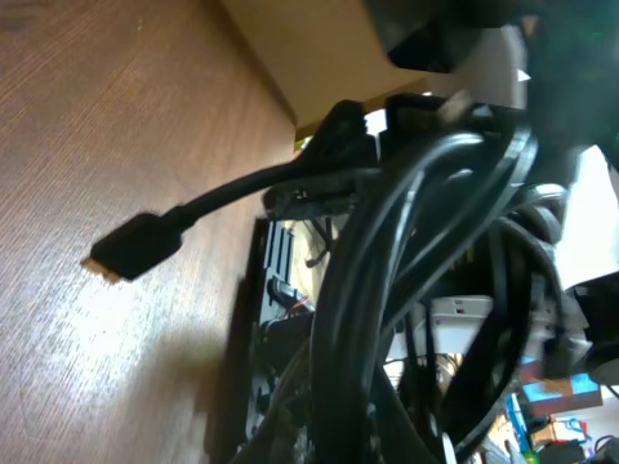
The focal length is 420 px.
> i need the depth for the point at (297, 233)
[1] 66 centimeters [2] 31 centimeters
1
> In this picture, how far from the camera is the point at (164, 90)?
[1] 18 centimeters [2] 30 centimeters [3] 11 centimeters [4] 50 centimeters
4
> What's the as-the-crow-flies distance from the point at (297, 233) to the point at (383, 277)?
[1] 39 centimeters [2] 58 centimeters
2
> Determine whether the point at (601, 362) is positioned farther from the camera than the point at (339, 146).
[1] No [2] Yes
2
